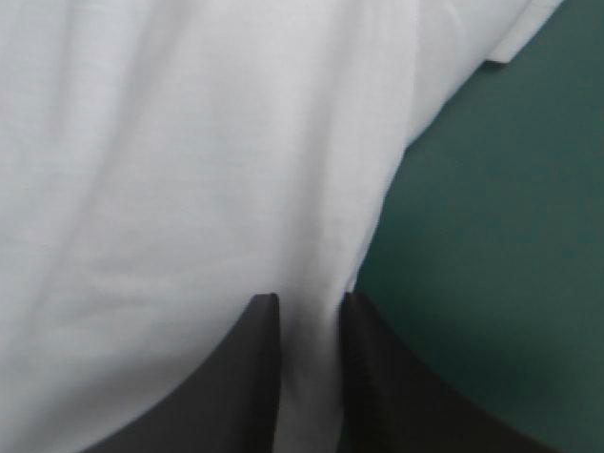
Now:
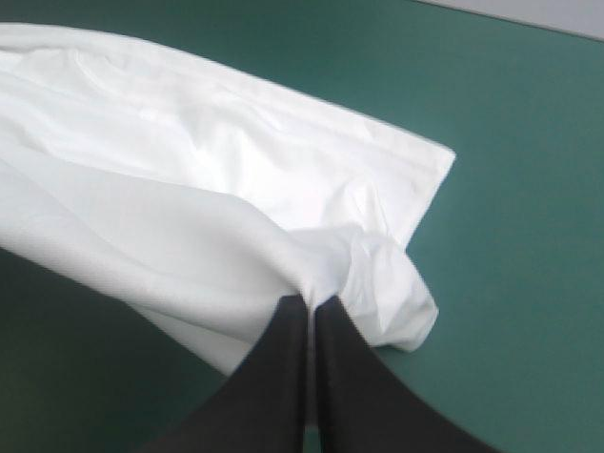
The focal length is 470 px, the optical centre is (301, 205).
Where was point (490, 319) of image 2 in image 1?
out of view
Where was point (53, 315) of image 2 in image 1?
out of view
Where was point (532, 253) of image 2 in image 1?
out of view
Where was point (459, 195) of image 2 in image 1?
out of view
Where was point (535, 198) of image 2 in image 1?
out of view
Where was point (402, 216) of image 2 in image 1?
out of view
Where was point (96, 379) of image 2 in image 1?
out of view
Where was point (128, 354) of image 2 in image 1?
out of view
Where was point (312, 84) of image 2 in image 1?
out of view
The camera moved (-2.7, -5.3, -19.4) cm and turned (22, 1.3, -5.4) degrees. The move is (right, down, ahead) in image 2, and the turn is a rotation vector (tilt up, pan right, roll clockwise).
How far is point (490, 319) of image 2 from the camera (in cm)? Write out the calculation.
Match in image 1: out of view, so can't triangulate
Depth ≈ 31.0 cm
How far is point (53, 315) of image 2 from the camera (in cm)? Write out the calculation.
Match in image 1: out of view, so can't triangulate
Depth ≈ 33.6 cm
